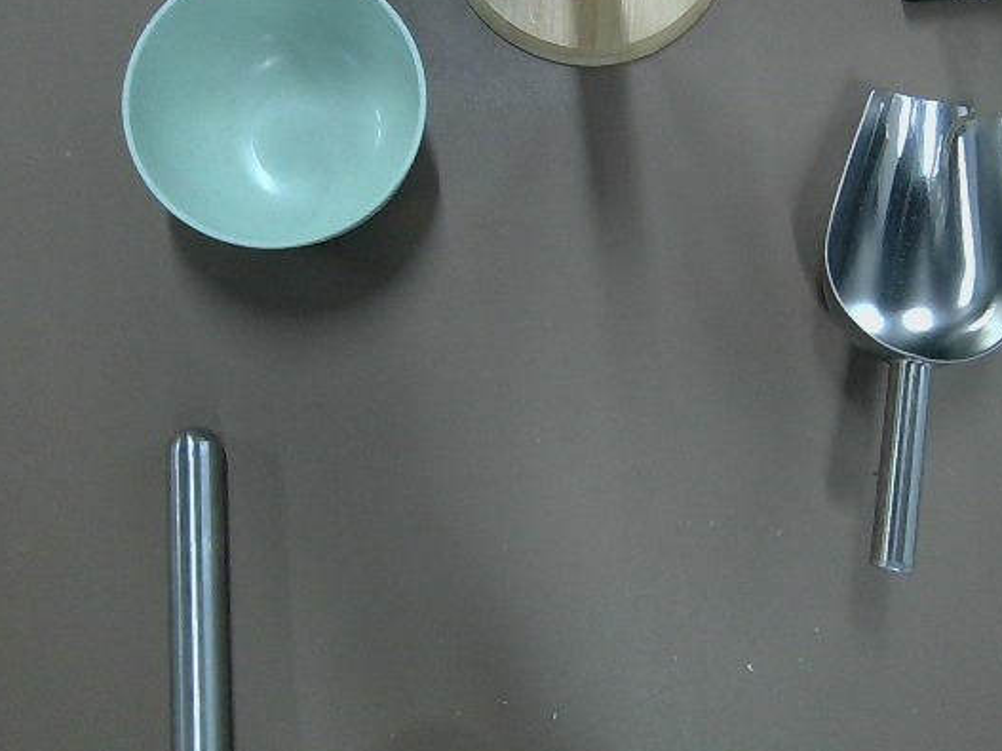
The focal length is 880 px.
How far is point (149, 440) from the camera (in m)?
0.430
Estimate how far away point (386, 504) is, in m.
0.430
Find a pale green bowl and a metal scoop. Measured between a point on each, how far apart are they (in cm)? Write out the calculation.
Pale green bowl: pixel (276, 84), depth: about 44.2 cm
Metal scoop: pixel (923, 242), depth: about 43.0 cm
Offset across the image: about 33.0 cm
Depth offset = 44.2 - 43.0 = 1.2 cm
Straight-line distance = sqrt(offset across the image^2 + depth offset^2) = sqrt(33.0^2 + 1.2^2) = 33.0 cm
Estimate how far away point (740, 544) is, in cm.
43.4
